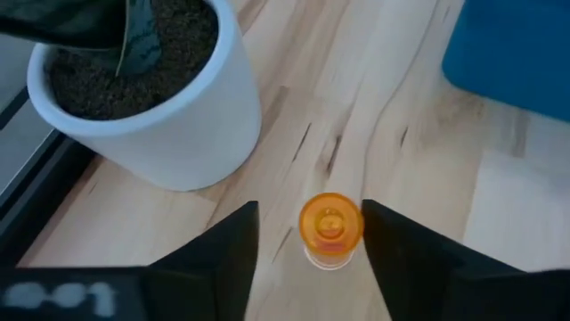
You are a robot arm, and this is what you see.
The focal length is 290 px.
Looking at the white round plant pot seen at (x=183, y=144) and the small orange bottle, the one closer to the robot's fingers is the small orange bottle.
